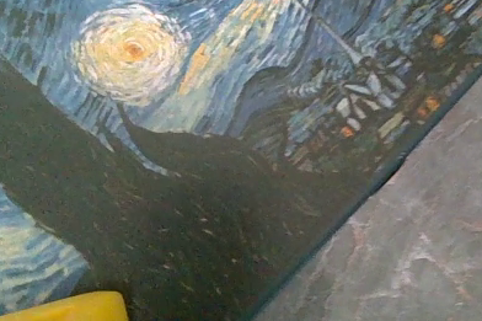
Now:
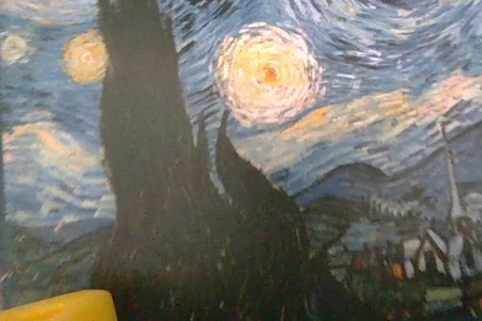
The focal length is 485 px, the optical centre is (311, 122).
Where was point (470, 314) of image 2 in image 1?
moved
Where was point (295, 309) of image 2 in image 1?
moved
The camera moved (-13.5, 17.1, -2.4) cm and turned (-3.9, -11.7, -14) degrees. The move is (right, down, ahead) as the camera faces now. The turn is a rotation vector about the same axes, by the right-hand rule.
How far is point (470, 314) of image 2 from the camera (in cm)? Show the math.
Match in image 1: it moved, so can't triangulate
Depth ≈ 10.6 cm
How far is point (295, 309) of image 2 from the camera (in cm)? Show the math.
Match in image 1: it moved, so can't triangulate
Depth ≈ 10.4 cm
